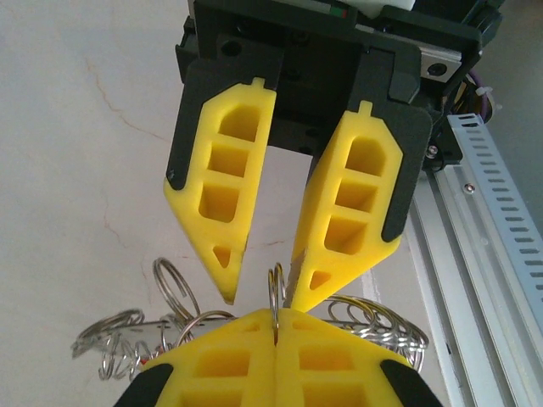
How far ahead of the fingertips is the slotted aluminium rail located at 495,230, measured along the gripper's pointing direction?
19.8cm
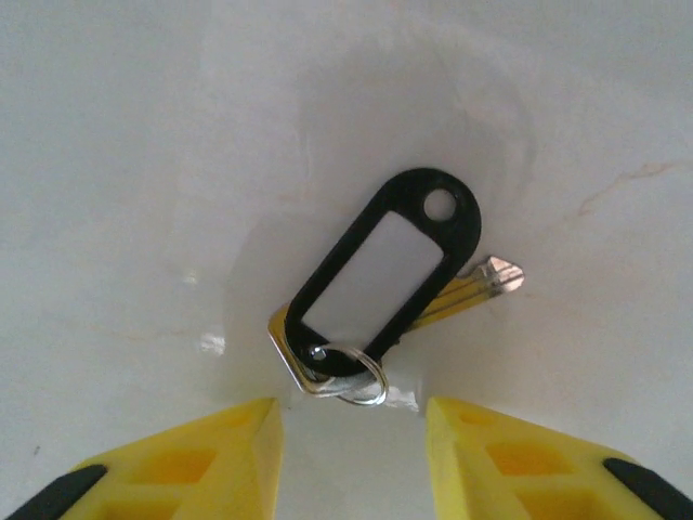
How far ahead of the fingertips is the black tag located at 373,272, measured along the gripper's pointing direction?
0.8cm
